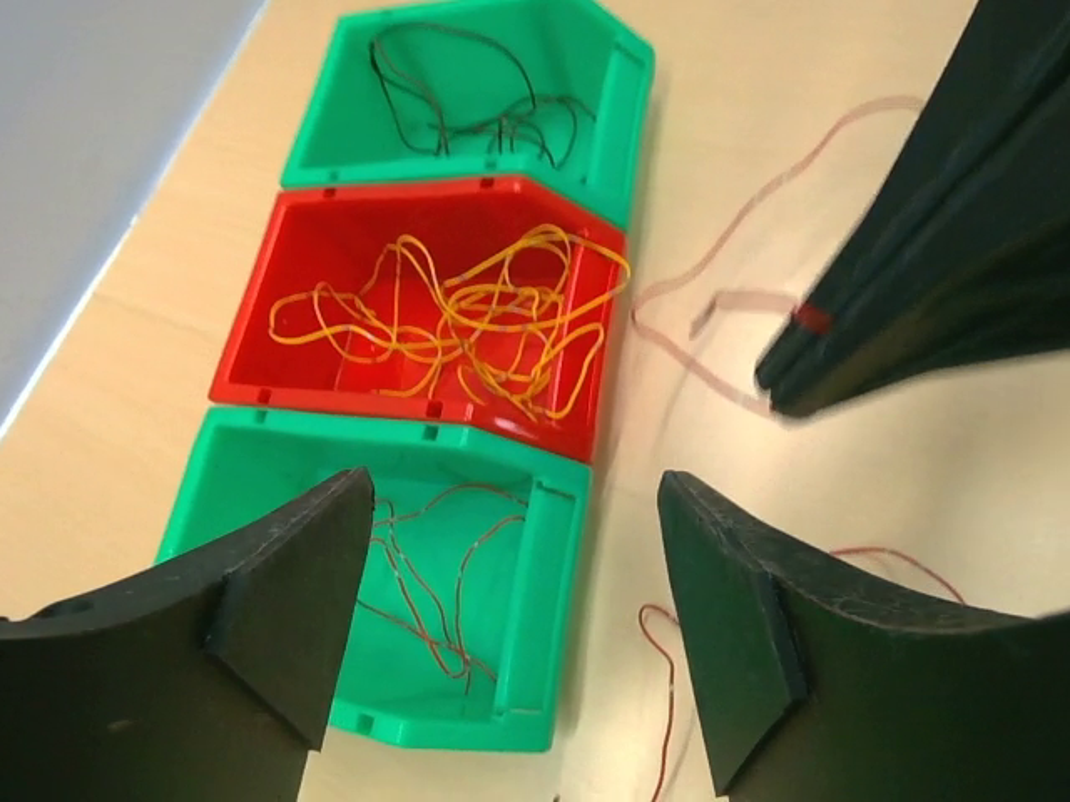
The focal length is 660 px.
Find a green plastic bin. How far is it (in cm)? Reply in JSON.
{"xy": [254, 458], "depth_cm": 32.5}
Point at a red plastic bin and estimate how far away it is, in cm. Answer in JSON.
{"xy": [325, 234], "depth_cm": 35.2}
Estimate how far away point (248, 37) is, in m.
0.537
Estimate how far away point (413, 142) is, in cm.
41.6
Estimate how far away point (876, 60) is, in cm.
34.9
